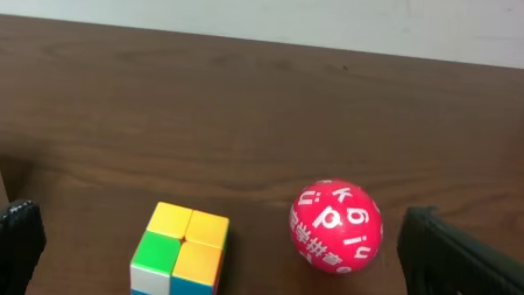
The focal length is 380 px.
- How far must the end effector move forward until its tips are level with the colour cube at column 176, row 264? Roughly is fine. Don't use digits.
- Eight centimetres
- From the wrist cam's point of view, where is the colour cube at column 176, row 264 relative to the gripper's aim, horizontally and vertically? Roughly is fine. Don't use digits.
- Left: two centimetres, then down: ten centimetres
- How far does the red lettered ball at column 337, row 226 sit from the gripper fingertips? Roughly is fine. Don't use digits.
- Seventeen centimetres
